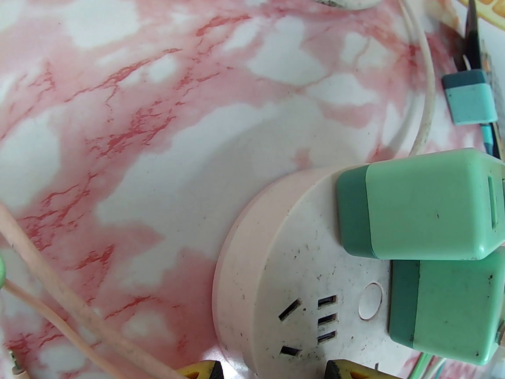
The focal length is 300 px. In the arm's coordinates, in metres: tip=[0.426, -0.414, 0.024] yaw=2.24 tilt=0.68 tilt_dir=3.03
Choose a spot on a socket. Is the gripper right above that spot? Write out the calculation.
Socket: at (296, 304)
Where the gripper would land: (257, 363)
Gap right in the image ≈ 0.005 m
Gap up in the image ≈ 0.024 m
Image right, in the arm's axes = (cos(yaw), sin(yaw)) = (cos(2.24), sin(2.24)) = (-0.620, 0.784)
Image up, in the arm's axes = (-sin(yaw), cos(yaw)) = (-0.784, -0.620)
Move = gap right × image right + gap up × image up = 0.005 × (-0.620, 0.784) + 0.024 × (-0.784, -0.620) = (-0.022, -0.011) m
Goal = tip + move = (0.426, -0.414) + (-0.022, -0.011) = (0.404, -0.425) m
Distance to move = √((-0.022)² + (-0.011)²) = 0.025 m
Lined up (within 0.02 m)? 0.025 ≥ 0.02, so no
